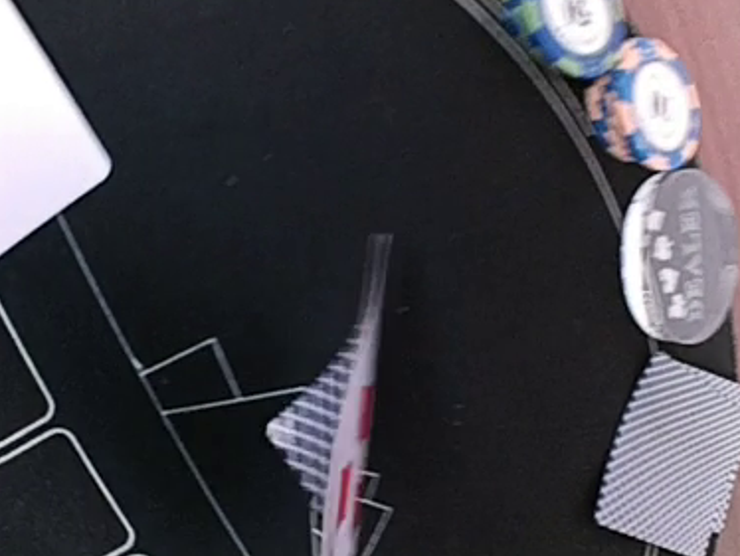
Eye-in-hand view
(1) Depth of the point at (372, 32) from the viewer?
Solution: ~16.2 centimeters
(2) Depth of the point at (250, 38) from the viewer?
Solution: ~14.7 centimeters
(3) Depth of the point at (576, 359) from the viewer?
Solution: ~19.9 centimeters
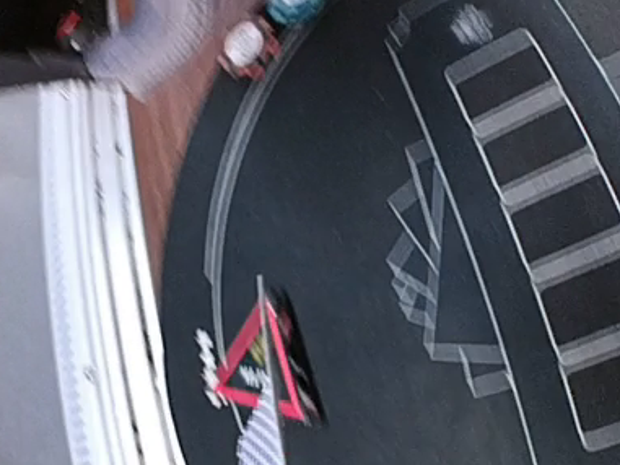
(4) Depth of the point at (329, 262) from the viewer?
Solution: ~27.0 centimeters
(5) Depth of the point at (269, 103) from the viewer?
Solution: ~32.0 centimeters
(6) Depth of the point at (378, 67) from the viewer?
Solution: ~28.0 centimeters
